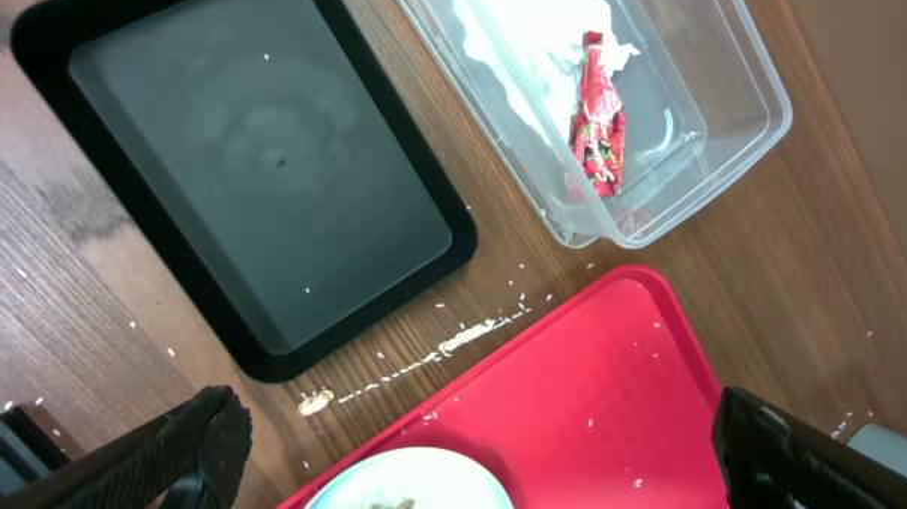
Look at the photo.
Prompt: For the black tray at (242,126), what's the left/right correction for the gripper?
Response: It's 17.2 cm to the left.

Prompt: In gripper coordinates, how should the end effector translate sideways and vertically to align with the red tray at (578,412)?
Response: The gripper should go 8.7 cm to the right and 25.4 cm down.

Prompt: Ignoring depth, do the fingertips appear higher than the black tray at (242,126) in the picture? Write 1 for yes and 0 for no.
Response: 0.

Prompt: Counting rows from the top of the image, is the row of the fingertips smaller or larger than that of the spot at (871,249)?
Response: The row number is larger for the fingertips.

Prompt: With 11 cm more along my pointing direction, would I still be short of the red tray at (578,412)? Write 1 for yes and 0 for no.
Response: 1

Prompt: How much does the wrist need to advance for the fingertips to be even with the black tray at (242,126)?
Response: 27.9 cm ahead.

